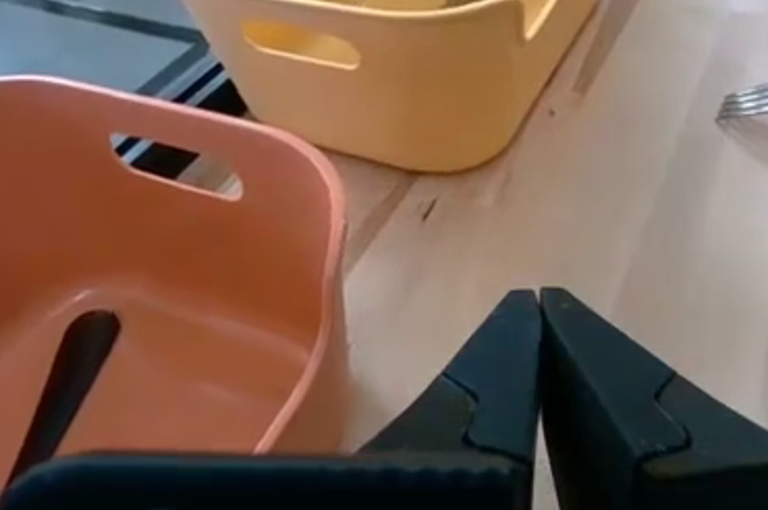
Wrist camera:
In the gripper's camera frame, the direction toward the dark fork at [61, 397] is down.
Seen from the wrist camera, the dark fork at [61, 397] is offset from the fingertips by 14 centimeters left.
